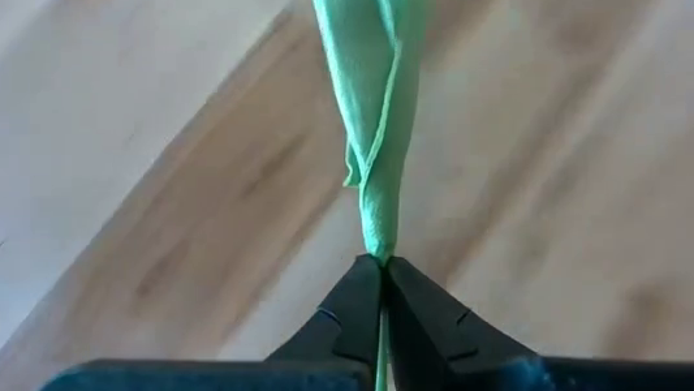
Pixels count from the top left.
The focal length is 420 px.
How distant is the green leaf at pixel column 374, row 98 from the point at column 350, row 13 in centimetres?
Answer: 2.1 cm.
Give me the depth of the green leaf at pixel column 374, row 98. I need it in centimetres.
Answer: 10.2 cm.
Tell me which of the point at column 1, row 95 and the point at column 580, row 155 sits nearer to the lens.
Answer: The point at column 1, row 95.
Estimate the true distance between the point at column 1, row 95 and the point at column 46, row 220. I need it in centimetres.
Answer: 3.2 cm.
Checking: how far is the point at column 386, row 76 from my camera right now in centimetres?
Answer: 10.2 cm.
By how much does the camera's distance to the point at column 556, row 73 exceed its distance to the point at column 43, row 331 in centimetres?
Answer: 3.0 cm.
